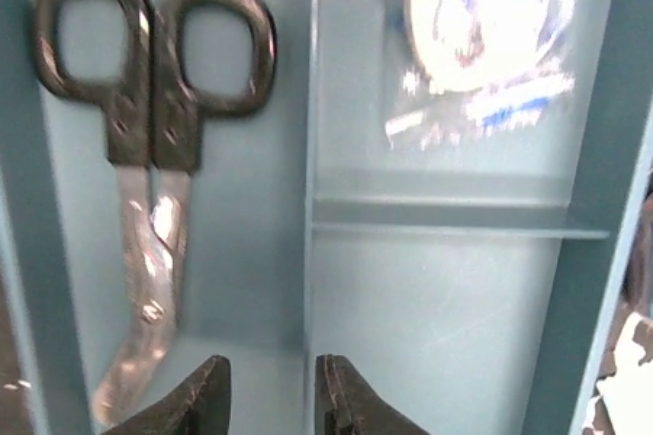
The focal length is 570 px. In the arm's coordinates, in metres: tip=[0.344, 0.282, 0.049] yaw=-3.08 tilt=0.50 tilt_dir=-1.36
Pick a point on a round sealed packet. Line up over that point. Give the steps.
Round sealed packet: at (489, 19)
Spot straight below the gripper: (282, 320)
Error right in the picture ≈ 0.049 m
Error up in the picture ≈ 0.084 m
Picture right, in the arm's axes = (cos(yaw), sin(yaw)) = (cos(-3.08), sin(-3.08)) = (-0.998, -0.062)
Picture up, in the arm's axes = (-sin(yaw), cos(yaw)) = (0.062, -0.998)
Move = error right × picture right + error up × picture up = 0.049 × (-0.998, -0.062) + 0.084 × (0.062, -0.998) = (-0.044, -0.087) m
Target = tip + move = (0.344, 0.282) + (-0.044, -0.087) = (0.300, 0.195) m
Length of the move = √((-0.044)² + (-0.087)²) = 0.097 m
Lined up before the move (within 0.02 m)? 0.097 ≥ 0.02, so no
